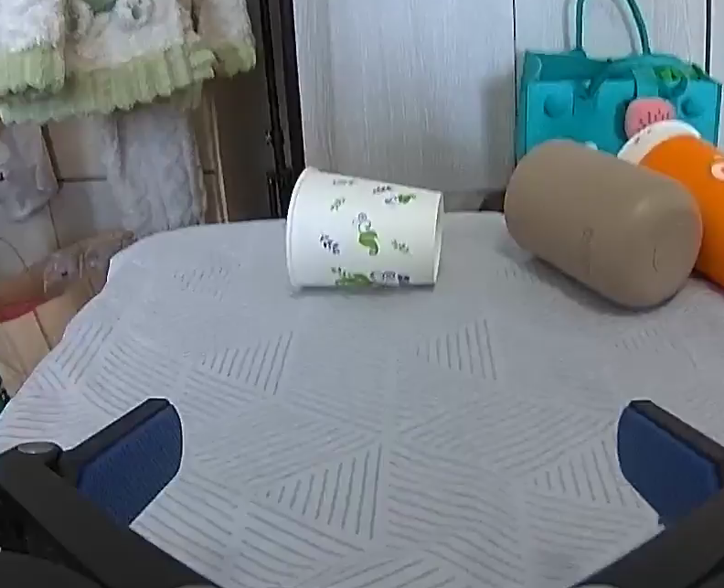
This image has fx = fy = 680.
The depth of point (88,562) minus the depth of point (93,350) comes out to -27.9 centimeters.
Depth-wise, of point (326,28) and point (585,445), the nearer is point (585,445).
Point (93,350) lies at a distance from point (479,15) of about 87.4 centimeters.
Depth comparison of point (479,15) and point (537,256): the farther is point (479,15).
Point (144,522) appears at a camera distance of 23.7 centimeters.
